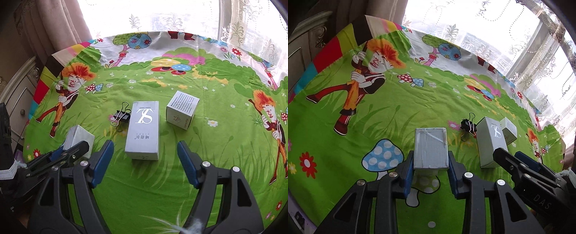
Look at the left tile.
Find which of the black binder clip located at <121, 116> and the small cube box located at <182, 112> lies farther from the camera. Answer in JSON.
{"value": "black binder clip"}
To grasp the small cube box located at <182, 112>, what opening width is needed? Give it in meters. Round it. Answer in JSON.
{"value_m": 0.04}
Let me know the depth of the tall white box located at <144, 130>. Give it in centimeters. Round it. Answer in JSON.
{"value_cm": 14}
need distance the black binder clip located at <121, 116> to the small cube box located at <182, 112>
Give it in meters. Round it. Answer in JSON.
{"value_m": 0.10}
